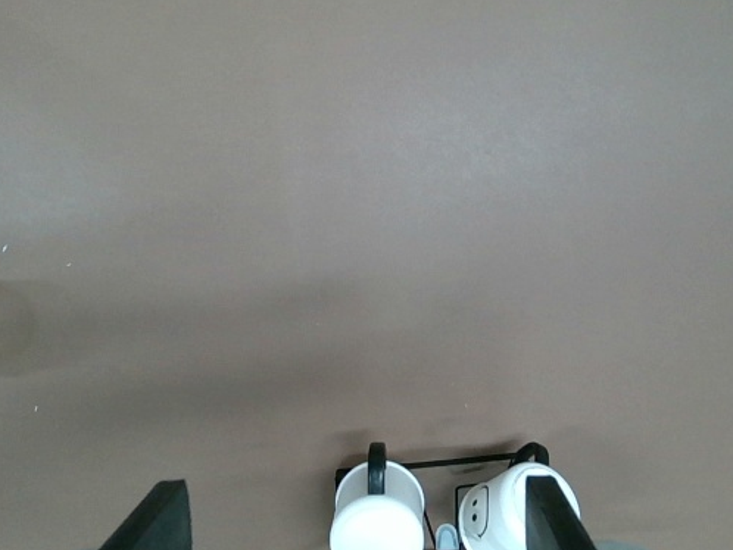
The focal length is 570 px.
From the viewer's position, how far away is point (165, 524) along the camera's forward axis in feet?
0.44

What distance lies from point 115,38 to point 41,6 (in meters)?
0.08

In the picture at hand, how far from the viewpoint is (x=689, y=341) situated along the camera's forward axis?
2.068ft

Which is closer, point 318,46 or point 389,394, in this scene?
point 318,46

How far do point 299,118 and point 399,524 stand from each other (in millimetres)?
422

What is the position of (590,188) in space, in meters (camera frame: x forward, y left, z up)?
(0.612, -0.246, 0.095)

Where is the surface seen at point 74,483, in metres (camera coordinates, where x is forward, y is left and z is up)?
(0.680, 0.343, -0.245)

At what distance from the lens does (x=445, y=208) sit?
0.62 metres

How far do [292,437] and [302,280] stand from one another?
0.608 feet

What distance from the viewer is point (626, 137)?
1.979 ft

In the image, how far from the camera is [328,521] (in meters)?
0.68

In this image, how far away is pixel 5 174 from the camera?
25.02 inches

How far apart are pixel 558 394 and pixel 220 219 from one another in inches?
16.94

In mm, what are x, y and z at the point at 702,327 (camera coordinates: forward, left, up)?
(627, -384, -60)

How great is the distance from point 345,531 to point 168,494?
0.43 m

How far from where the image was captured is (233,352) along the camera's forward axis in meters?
0.65

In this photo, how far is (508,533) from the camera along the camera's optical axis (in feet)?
1.69

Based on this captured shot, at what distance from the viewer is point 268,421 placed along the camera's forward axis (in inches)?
26.07

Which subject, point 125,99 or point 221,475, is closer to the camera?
point 125,99

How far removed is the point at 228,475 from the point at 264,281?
0.772 ft

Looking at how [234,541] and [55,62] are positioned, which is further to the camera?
[234,541]
